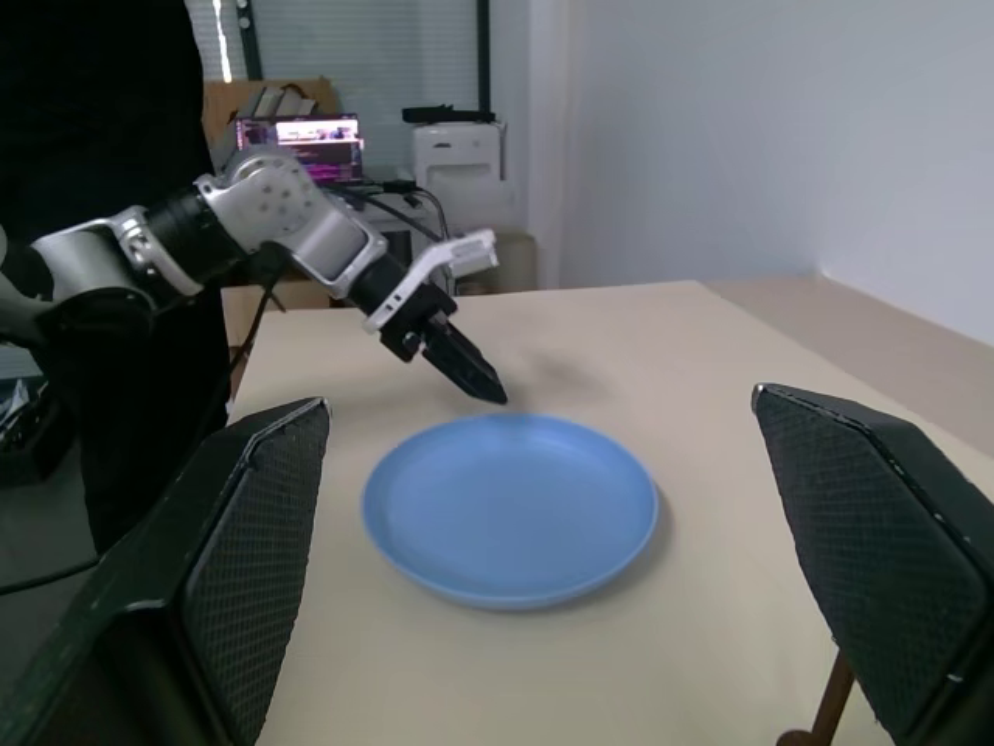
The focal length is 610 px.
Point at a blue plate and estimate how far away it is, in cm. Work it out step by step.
Position in the image: (513, 504)
Opposite edges: (362, 512), (659, 512)
Size in pixels = 659 - 362 = 297 px
Actual size ≈ 17.9 cm
Depth = focal length · actual size / size in pixels = 610 · 17.9 / 297 = 36.8 cm
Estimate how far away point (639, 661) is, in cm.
29.9
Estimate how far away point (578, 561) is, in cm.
34.9
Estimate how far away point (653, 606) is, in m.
0.33
